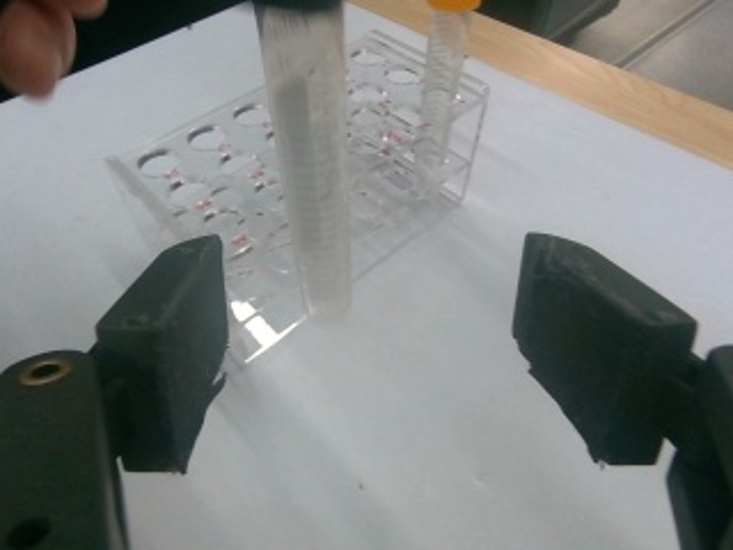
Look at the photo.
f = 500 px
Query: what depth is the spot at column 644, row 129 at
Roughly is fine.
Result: 0.37 meters
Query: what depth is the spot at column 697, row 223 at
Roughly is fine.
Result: 0.28 meters
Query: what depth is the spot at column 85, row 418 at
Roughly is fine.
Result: 0.06 meters
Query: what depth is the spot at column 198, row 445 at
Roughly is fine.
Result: 0.20 meters
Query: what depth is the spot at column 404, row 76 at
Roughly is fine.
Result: 0.24 meters
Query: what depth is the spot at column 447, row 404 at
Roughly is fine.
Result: 0.21 meters
